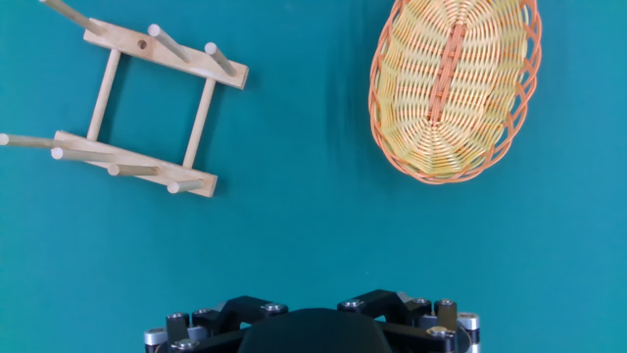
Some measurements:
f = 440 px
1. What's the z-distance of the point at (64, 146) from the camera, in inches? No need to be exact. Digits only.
17
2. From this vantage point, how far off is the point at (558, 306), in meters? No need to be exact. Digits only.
0.45
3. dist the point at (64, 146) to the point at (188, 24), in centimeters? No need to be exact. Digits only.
17
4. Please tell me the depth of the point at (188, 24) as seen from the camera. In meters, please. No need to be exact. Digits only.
0.44
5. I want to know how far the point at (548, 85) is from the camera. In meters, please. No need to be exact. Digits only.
0.45
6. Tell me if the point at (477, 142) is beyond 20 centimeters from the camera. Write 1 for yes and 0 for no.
1
